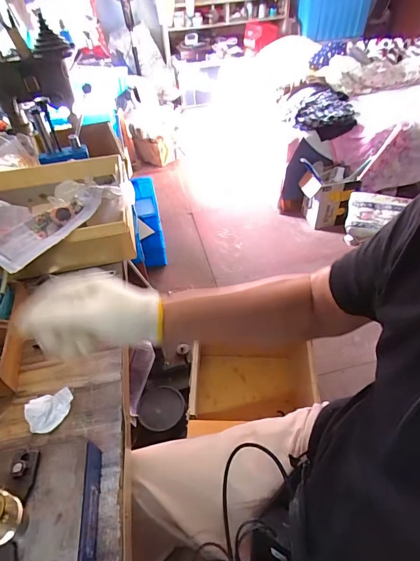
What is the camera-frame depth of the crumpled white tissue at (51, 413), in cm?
47.5
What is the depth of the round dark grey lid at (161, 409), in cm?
115.2
